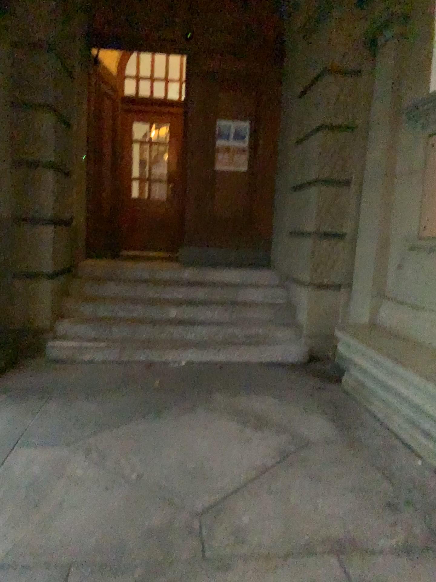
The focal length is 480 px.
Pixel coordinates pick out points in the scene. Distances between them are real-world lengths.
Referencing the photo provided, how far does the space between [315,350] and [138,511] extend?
3.06 meters

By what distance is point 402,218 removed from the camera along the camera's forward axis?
4.00 meters

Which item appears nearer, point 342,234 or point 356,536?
point 356,536

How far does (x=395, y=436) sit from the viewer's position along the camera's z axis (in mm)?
2863

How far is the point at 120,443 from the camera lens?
8.80 ft

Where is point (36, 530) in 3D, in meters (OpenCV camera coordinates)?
(-0.71, 0.97, 1.90)

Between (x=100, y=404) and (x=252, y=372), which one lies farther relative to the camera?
(x=252, y=372)

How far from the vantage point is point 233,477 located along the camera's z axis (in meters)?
2.36

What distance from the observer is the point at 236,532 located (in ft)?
6.36

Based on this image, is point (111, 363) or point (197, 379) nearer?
point (197, 379)

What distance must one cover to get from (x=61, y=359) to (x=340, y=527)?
2.89m

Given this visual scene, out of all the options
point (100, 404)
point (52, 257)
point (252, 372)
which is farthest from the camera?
point (52, 257)

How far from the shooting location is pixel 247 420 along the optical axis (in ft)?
10.0

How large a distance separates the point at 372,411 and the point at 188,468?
4.79 ft

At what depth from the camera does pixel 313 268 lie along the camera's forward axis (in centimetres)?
483

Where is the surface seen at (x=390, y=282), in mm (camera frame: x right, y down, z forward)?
(1449, -22, 4016)

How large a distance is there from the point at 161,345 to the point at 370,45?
3406 millimetres

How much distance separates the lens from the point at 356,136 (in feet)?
15.2

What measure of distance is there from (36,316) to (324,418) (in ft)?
9.26

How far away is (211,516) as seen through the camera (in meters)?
2.03

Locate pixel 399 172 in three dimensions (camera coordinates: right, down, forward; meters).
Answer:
(1.54, -0.94, 4.06)

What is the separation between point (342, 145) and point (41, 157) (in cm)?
283

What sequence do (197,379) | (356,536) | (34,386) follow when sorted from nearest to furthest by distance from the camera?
(356,536), (34,386), (197,379)
